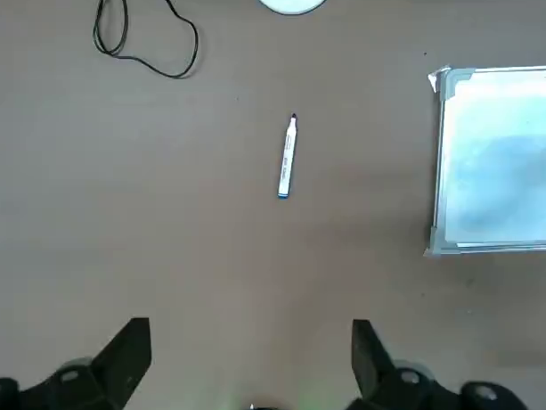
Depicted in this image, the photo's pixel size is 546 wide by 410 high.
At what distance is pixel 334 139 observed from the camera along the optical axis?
567 millimetres

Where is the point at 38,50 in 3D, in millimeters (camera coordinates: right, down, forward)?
(-374, -247, 550)

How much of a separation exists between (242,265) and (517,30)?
0.57m

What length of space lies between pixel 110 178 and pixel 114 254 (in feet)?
0.44

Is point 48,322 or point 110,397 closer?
point 110,397

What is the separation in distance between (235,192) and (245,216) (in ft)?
0.15

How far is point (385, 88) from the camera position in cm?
55.2

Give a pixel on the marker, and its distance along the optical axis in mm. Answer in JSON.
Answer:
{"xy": [288, 157], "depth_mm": 566}

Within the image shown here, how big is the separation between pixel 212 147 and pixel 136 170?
0.444ft

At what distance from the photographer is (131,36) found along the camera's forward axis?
54.4cm

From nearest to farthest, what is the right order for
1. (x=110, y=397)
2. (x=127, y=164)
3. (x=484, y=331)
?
(x=110, y=397) < (x=127, y=164) < (x=484, y=331)

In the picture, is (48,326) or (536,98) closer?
(536,98)

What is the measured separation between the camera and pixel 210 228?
1.959 feet

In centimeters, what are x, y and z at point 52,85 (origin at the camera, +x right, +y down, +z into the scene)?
(-35.9, -19.5, 55.9)

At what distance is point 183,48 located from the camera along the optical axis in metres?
0.55

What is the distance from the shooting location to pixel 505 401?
0.09 metres

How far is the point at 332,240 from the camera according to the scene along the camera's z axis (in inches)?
23.52

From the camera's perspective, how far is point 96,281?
61.8 centimetres
